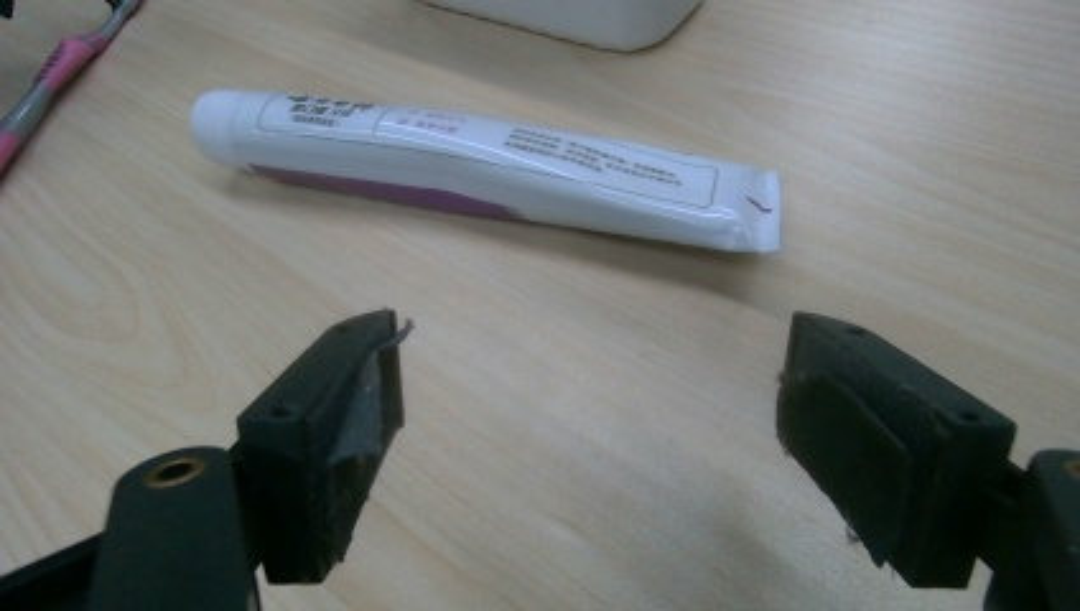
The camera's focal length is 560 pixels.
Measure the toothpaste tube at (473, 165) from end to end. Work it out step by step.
Real span ≈ 19.8 cm
Edges: (191, 125), (781, 209)
Apparent span = √((781 − 191)² + (209 − 125)²) = 596 px
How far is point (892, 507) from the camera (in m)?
0.069
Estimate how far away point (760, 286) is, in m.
0.159
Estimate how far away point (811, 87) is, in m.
0.203
